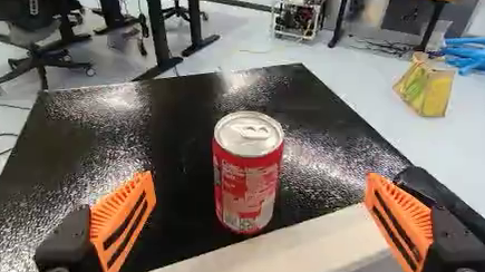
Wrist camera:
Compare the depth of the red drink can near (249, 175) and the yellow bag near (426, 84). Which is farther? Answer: yellow bag
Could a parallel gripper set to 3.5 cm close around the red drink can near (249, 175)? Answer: nope
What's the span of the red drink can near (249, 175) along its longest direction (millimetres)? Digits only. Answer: 114
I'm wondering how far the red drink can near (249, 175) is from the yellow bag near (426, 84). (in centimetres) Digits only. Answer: 207.8
